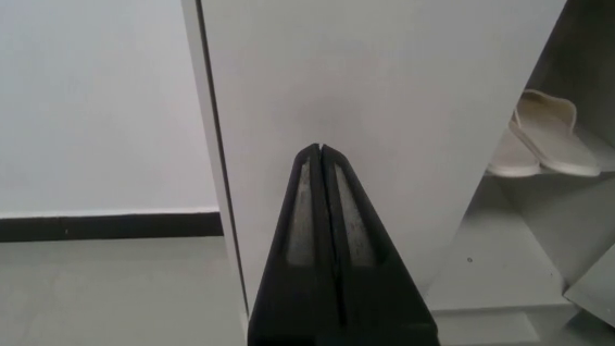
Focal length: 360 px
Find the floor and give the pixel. (x=75, y=287)
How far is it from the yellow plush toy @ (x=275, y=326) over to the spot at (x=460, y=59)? There isn't a yellow plush toy in this view.
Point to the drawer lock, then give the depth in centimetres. The camera can't see the drawer lock from here.
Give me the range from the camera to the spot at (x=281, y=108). 25.3 cm
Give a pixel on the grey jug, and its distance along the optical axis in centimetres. I can't spot any grey jug.
